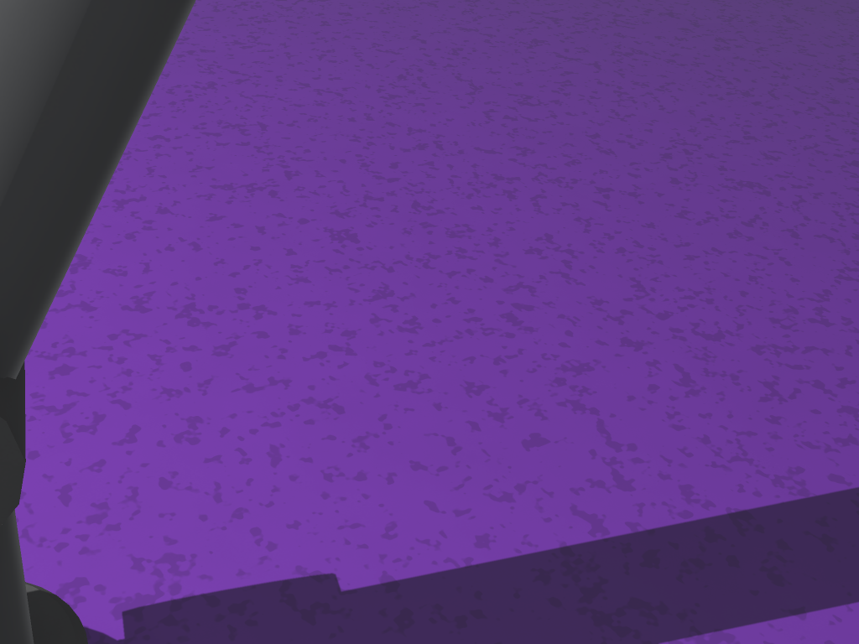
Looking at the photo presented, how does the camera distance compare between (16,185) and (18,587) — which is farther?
(18,587)

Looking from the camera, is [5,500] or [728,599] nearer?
[5,500]

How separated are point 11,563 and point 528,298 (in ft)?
1.303

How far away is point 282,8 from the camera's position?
44.72 inches

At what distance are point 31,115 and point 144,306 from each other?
0.384m

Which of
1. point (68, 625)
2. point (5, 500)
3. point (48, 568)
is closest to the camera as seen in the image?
point (5, 500)

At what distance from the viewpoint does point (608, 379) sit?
0.614 meters

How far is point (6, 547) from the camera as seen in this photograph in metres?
0.340

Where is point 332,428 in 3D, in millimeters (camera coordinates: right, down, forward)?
(-48, 53, 554)

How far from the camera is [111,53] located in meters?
0.258

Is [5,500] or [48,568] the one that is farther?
[48,568]

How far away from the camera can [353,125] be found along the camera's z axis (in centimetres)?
89.0

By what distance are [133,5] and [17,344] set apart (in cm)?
9.9

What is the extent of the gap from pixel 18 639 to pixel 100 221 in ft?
1.314

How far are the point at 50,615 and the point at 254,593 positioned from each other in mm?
89

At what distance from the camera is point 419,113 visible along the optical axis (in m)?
0.924

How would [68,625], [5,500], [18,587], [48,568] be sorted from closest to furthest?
[5,500]
[18,587]
[68,625]
[48,568]

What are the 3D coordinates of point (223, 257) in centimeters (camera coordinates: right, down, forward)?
(-12.8, -4.0, 69.1)

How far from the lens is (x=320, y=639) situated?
0.439 meters

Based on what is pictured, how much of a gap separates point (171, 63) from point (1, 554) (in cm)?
70.7

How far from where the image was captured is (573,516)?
1.687 feet

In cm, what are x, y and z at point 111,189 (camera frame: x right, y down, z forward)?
(-21.6, -9.0, 75.7)

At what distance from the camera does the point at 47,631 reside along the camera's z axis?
0.386 metres
